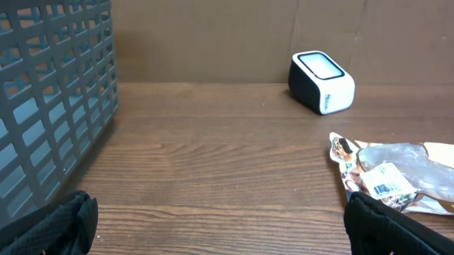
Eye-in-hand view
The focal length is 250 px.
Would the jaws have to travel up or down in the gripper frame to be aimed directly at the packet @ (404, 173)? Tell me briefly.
It's down.
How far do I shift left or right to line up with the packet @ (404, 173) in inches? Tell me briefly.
8.9 inches to the right, roughly.
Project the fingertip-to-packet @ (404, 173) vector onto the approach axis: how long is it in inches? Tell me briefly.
Estimated 6.4 inches.
